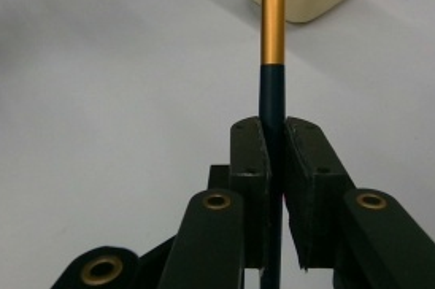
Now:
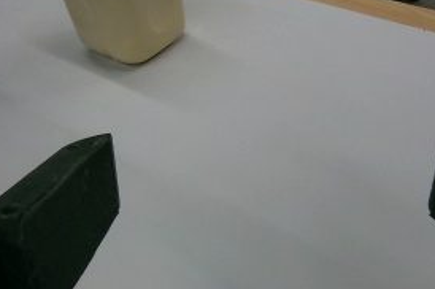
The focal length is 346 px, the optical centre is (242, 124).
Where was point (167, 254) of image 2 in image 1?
hidden
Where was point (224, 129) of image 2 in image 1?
[394, 117]
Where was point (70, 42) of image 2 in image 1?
out of view
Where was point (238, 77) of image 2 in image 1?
[416, 54]
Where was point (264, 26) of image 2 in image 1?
out of view
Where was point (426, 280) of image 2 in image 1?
out of view
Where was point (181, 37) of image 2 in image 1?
out of view
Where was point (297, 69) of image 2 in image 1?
out of view
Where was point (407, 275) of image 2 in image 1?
out of view
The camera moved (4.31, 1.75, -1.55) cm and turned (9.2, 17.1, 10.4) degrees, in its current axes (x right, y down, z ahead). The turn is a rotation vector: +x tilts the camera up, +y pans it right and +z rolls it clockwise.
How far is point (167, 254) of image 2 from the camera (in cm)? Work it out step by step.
In image 1: hidden, so can't triangulate
Depth by eye ≈ 18.7 cm
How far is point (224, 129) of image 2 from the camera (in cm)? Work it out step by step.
In image 1: (394, 117)
Lens distortion: small
With the camera's turn undone = (394, 117) rotated by (-9.2, -17.1, -10.4) degrees = (284, 155)
Parallax in x = 284 - 224 = 60 px
Pixels from centre = 284 - 242 = 42 px
Depth = (focal length × move right - pixels from centre × move ahead) / parallax = (346 × 4.31 - 42 × (-1.55)) / 60 = (1491.26 - (-65.1)) / 60 = 1556.36 / 60 = 25.9 cm
